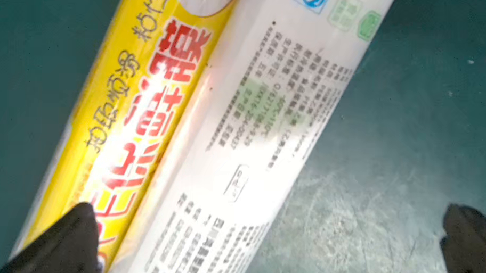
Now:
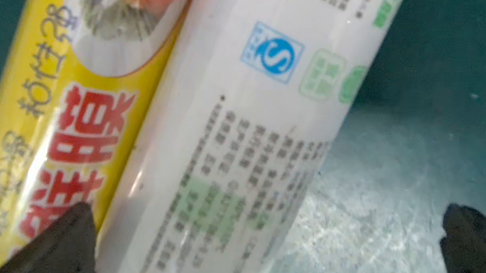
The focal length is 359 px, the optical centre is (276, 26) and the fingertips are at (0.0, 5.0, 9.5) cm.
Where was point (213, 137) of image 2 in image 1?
[265, 50]
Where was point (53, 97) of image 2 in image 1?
[157, 26]
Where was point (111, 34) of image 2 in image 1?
out of view
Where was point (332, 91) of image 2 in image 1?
[352, 25]
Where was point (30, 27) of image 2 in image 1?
out of view
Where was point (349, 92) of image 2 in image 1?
[366, 32]
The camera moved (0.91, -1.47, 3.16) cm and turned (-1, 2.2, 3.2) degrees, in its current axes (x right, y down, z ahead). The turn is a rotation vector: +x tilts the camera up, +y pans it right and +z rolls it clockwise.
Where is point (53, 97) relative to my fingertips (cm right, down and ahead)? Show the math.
In image 1: (157, 26)
Lens distortion: small
Without the rotation = (157, 26) rotated by (1, -2.2, -3.2) degrees = (142, 27)
Parallax in x = 142 - 53 = 89 px
Pixels from centre = 142 - 276 = -134 px
Depth = (focal length * move right - pixels from centre * move ahead) / parallax = (359 * 0.91 - (-134) * 3.16) / 89 = (326.69 - (-423.44)) / 89 = 750.13 / 89 = 8.4 cm
Right of the camera = (x - centre x) * depth / focal length = (53 - 276) * 8.4 / 359 = -5.2 cm
Down from the camera = (y - centre y) * depth / focal length = (97 - 26) * 8.4 / 359 = 1.7 cm
From the fingertips = (right, down, depth) - fingertips = (-5.2, 1.7, 8.4) - (0.0, 5.0, 9.5) = (-5.2, -3.3, -1.1) cm
Would closing now pinch that exact spot? no
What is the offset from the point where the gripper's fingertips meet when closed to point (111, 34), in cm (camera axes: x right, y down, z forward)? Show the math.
In image 1: out of view, so can't triangulate
Estimated depth: about 8.0 cm
Right of the camera = (x - centre x) * depth / focal length = (111 - 276) * 8.0 / 359 = -3.7 cm
Down from the camera = (y - centre y) * depth / focal length = (34 - 26) * 8.0 / 359 = 0.2 cm
From the fingertips = (right, down, depth) - fingertips = (-3.7, 0.2, 8.0) - (0.0, 5.0, 9.5) = (-3.7, -4.8, -1.5) cm
Would closing now pinch that exact spot? no
